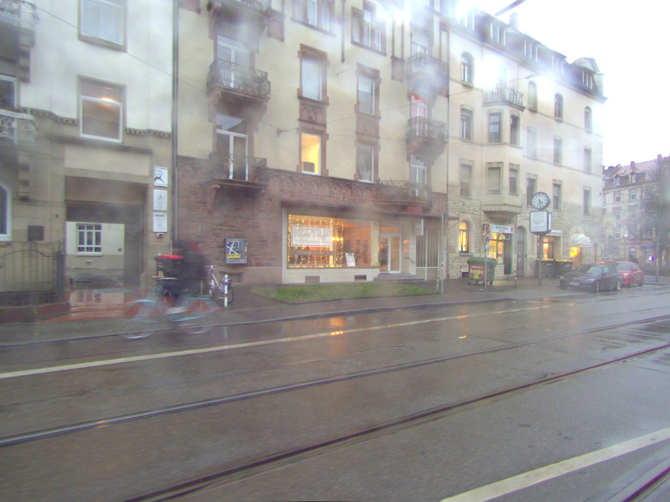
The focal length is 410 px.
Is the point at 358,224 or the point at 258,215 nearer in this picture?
the point at 258,215

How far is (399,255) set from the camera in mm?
24230

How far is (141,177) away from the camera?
15130 mm

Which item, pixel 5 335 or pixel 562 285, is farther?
pixel 562 285

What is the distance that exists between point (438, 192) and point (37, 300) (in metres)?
21.3

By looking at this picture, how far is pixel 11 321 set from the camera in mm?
8201

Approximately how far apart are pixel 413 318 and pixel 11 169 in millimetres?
13098

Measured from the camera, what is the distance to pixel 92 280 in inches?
713

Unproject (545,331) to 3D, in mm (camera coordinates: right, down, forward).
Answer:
(4309, 1587, 8651)

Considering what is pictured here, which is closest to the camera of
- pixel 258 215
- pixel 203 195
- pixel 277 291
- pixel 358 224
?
pixel 277 291

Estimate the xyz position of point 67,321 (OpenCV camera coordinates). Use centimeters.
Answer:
(-576, 146, 863)

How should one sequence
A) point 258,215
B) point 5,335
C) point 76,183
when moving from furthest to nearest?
point 258,215 > point 76,183 > point 5,335

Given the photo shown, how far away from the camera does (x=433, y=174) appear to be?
2509cm

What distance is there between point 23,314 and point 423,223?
20.6 meters

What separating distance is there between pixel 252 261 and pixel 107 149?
275 inches

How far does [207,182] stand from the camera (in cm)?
1661

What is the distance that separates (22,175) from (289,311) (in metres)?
9.47

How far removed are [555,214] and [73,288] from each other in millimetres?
33582

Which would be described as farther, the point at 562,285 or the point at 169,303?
the point at 562,285

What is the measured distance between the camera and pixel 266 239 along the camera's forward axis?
18.4 meters

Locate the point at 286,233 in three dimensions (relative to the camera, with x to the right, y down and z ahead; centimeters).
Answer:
(-227, -77, 1906)

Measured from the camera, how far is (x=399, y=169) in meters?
23.4

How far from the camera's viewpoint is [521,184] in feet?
101
